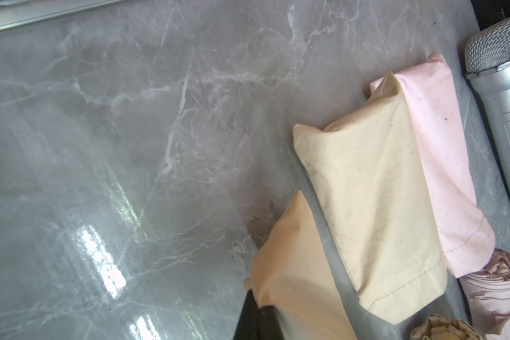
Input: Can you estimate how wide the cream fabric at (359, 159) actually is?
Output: Looks like 0.071 m.
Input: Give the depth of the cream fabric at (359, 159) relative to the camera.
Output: That's 0.135 m.
